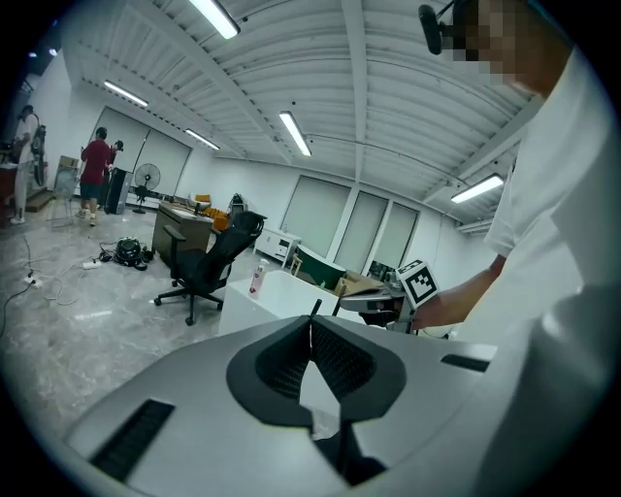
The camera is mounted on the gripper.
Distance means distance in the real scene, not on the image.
The spot at pixel x=402, y=211 lies at a distance from the spot at pixel x=395, y=176 of about ninety-two centimetres.
When the spot at pixel x=402, y=211 and the spot at pixel x=263, y=196 are compared by distance to the camera, the closer is the spot at pixel x=402, y=211.
From the lens, the spot at pixel x=199, y=189 is about four hundred sixty-nine centimetres away.
The estimated depth of the spot at pixel x=217, y=148 from the camera is three hundred forty-seven centimetres.
The spot at pixel x=374, y=136 has a depth from the camera of one hundred ninety-six centimetres.
The distance between the lens and the spot at pixel x=395, y=176 is two hundred eighty-seven centimetres.
The spot at pixel x=420, y=235 sits three hundred thirteen centimetres from the camera.
